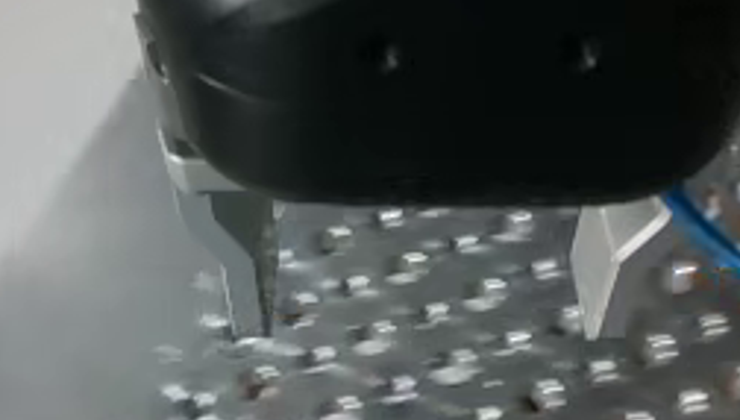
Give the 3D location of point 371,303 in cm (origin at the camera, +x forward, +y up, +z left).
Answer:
(21.0, -2.2, 0.0)

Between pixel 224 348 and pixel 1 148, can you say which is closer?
pixel 224 348

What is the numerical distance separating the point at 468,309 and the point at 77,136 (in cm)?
11.4

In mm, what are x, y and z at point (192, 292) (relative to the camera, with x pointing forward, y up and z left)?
(212, -20, 43)

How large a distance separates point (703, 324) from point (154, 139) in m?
0.14

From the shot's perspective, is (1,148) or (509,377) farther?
(1,148)

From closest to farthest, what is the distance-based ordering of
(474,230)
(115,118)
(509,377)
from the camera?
(509,377) → (474,230) → (115,118)

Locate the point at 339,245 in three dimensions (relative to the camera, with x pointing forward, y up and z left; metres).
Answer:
(0.218, -0.009, 0.008)

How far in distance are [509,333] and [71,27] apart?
15.3 centimetres

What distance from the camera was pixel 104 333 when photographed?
20.7 cm

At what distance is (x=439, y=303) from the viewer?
20.9 cm

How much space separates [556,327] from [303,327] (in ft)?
0.19

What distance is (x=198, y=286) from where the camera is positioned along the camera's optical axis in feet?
0.70

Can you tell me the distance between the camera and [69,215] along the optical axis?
22.5cm

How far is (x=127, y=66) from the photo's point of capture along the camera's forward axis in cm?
25.3

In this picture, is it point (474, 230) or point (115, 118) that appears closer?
point (474, 230)

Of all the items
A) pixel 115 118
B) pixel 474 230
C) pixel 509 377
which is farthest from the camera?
pixel 115 118

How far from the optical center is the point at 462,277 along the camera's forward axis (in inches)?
8.39

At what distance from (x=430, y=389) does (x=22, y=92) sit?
14.0 cm

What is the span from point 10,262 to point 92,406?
0.148ft

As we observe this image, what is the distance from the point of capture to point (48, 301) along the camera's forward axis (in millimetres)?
212

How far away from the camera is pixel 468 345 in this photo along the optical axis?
20.4 cm

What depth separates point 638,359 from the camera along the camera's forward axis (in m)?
0.20
